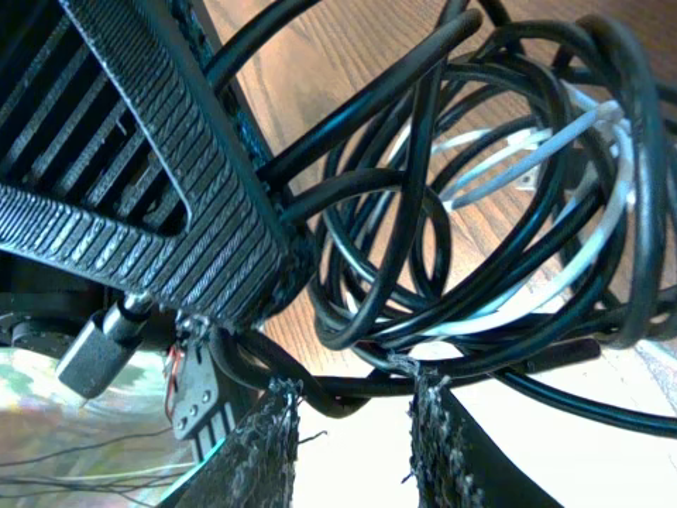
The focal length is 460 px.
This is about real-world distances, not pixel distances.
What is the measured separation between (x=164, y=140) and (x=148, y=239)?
0.014m

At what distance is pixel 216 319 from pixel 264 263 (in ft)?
0.035

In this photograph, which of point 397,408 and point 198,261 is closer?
point 198,261

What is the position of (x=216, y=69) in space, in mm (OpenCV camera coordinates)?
(-22, -34, 84)

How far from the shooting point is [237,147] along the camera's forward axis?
0.215 feet

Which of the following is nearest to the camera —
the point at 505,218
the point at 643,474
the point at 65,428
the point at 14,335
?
the point at 643,474

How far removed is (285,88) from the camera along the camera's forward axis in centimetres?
41.3

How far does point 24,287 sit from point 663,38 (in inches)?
14.66

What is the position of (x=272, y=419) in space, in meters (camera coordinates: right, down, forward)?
(-0.011, 0.028, 0.077)

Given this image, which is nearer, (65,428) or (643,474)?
(643,474)

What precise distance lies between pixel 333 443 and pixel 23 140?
10.07 inches

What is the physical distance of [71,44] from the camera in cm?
6.3

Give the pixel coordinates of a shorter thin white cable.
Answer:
(508, 150)

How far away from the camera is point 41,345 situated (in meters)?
0.299

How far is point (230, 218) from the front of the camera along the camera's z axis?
0.207ft

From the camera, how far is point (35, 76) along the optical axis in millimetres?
64

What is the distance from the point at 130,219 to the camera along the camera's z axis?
0.065m

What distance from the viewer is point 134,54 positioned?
0.061 m
